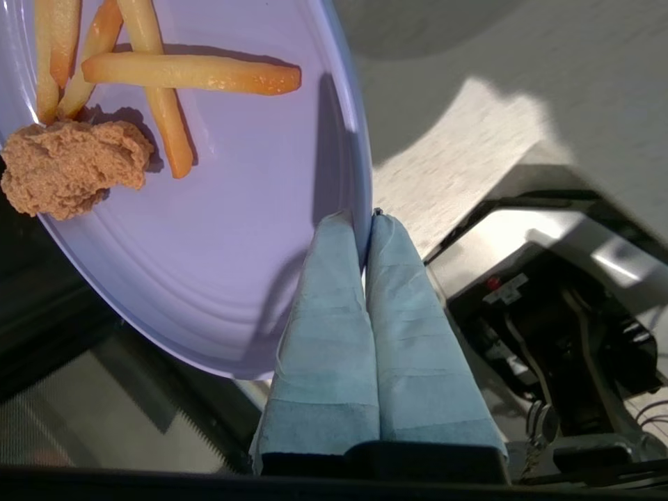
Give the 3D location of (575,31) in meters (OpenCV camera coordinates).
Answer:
(0.111, -0.101, 0.209)

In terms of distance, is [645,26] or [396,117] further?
[396,117]

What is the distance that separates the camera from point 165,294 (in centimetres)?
19.9

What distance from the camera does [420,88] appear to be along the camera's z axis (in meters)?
0.26

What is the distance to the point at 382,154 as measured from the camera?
0.29 meters

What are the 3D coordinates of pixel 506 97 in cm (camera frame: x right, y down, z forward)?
(8.9, -8.0, 23.6)

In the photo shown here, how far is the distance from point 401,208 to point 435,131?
0.06 metres

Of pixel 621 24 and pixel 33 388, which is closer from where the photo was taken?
pixel 621 24

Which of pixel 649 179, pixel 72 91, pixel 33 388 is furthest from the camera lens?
pixel 33 388

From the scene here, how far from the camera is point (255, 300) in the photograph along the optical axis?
0.18m

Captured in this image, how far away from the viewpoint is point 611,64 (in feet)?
0.68

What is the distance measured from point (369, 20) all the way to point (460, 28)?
53mm

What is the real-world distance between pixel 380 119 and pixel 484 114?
0.06m

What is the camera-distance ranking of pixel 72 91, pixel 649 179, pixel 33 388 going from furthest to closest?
pixel 33 388 > pixel 649 179 > pixel 72 91

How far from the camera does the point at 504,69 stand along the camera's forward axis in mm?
230

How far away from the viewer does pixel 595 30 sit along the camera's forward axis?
205mm

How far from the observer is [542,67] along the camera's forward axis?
0.22 meters

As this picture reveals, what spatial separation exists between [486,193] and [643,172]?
7.5 cm

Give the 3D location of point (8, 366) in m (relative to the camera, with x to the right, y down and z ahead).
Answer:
(-0.294, 0.105, 0.387)

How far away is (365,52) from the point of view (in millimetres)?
263

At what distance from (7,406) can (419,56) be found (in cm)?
44.0

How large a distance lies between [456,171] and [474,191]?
1.6cm

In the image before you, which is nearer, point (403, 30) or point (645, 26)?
point (645, 26)
